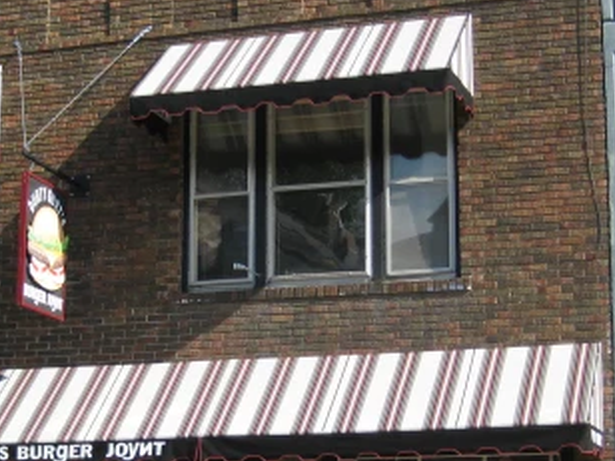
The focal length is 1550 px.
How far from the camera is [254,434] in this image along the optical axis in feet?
43.3

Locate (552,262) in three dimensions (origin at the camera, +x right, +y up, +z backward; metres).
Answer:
(2.16, -0.29, -13.89)

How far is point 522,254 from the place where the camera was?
551 inches

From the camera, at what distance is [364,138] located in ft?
48.4

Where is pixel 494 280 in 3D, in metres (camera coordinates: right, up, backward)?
(1.67, -0.45, -14.01)

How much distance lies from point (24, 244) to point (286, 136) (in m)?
2.86

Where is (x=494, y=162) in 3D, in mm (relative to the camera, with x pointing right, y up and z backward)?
(1691, 610, -14290)

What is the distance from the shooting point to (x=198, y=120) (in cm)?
1525

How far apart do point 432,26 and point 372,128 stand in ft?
3.53

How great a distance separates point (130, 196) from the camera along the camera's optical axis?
15217 millimetres

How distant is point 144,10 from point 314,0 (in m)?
1.76

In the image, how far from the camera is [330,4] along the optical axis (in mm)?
15129

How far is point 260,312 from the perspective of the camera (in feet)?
47.7

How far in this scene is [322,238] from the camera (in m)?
14.7

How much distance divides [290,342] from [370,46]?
2.80 meters

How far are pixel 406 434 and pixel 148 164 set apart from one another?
4114mm

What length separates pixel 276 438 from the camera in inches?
515

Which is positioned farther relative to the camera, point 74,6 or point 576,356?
point 74,6

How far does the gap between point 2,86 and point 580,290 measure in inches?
246

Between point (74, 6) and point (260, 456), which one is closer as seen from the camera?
point (260, 456)
